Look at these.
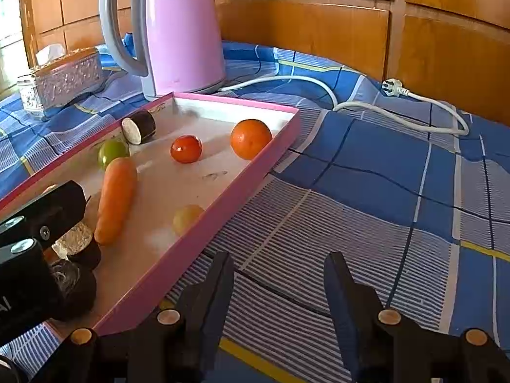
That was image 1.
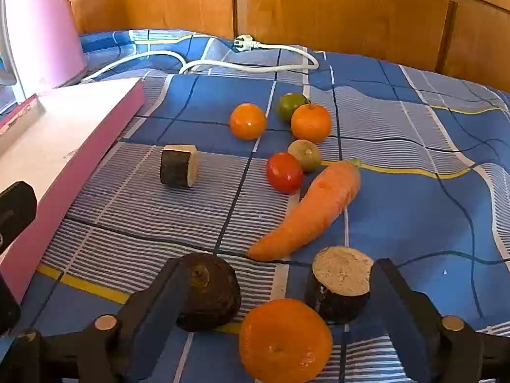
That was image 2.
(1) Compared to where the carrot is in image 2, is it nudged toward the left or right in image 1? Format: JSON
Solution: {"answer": "left"}
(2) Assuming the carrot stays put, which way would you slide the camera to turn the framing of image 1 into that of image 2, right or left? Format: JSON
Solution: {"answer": "left"}
